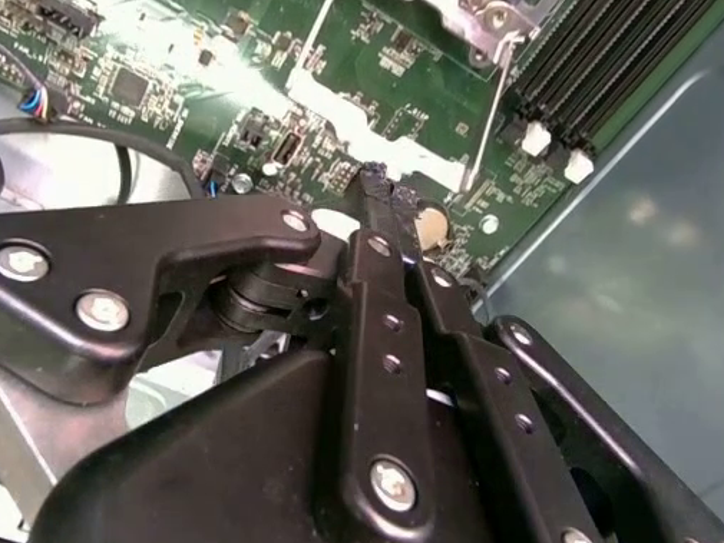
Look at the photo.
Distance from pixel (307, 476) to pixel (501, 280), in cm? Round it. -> Around 19 centimetres.
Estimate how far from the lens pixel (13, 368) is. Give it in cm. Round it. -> 7 centimetres from the camera.
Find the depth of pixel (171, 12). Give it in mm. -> It's roughly 182 millimetres from the lens.
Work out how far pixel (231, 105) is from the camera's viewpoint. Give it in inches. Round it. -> 8 inches from the camera.
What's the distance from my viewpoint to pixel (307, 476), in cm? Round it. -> 7 centimetres, roughly.
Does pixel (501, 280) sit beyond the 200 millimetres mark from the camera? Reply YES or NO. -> YES
